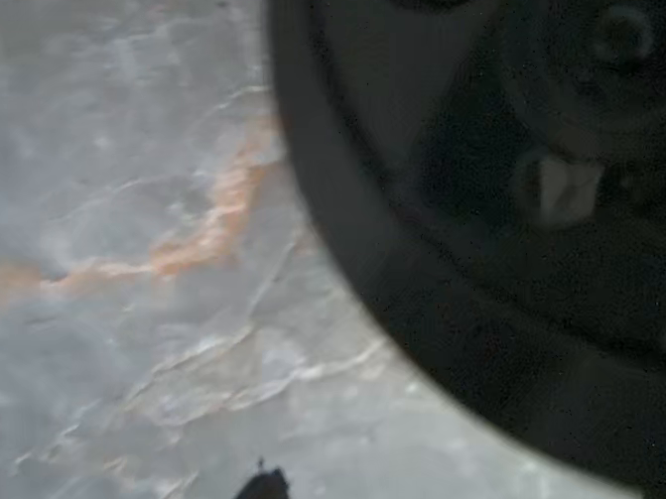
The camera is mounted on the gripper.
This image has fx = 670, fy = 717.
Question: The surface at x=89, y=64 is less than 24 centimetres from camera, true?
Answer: yes

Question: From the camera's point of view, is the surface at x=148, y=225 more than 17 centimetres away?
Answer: no

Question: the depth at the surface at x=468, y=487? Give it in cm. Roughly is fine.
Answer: about 12 centimetres

